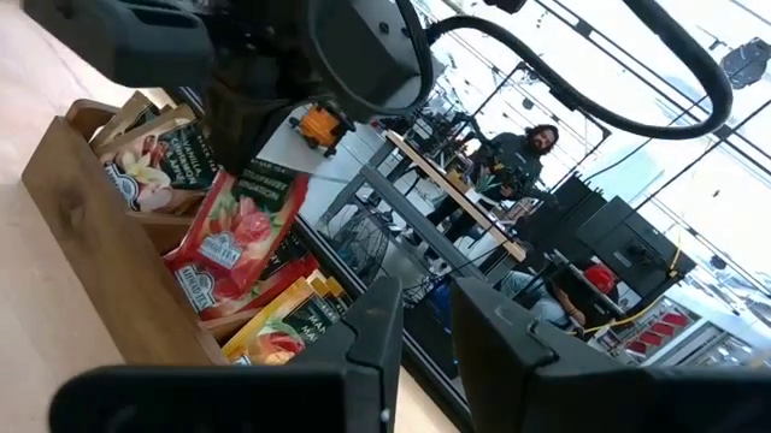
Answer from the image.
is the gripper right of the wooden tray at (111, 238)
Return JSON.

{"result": true}

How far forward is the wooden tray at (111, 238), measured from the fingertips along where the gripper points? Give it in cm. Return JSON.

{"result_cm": 9.0}

